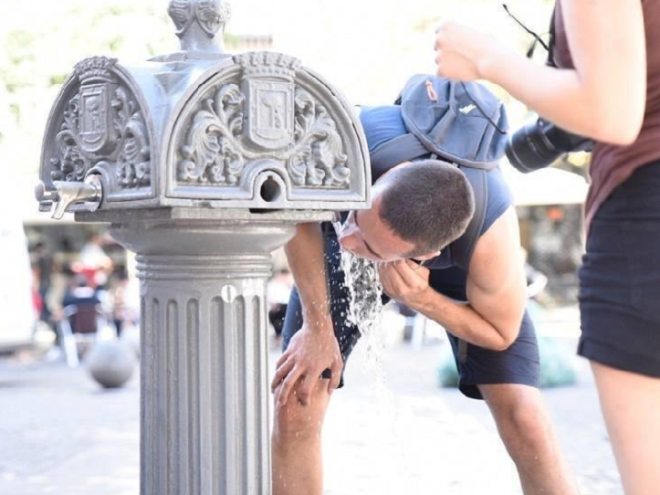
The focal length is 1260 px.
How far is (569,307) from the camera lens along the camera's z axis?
27.1 metres

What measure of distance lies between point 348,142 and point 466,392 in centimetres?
153

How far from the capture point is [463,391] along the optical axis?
158 inches

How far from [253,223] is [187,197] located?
0.25 m

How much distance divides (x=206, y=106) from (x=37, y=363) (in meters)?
14.3

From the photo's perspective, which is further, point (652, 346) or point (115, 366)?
point (115, 366)

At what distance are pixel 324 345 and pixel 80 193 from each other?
46.4 inches

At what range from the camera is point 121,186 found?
2.58 metres

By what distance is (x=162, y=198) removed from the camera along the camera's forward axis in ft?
7.90

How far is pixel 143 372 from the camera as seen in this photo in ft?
9.02

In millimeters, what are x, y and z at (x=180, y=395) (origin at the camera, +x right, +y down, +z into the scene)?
(-316, 313, 2648)

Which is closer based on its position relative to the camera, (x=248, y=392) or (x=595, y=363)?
(x=595, y=363)

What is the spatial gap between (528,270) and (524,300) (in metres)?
13.0

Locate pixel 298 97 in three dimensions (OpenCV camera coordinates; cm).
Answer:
(-7, -31, 259)

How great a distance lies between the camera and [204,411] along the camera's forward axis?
2.64m

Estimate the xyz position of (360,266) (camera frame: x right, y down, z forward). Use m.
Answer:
(0.09, 0.06, 3.82)

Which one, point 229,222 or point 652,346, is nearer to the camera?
point 652,346

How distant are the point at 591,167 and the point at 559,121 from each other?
0.17 meters

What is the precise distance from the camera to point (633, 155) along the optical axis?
209 cm

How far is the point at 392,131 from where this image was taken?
3.63 m

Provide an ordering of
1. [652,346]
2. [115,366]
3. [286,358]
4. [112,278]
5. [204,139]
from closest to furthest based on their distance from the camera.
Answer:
1. [652,346]
2. [204,139]
3. [286,358]
4. [115,366]
5. [112,278]

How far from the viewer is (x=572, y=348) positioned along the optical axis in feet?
54.1

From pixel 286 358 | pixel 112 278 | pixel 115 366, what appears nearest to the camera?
pixel 286 358
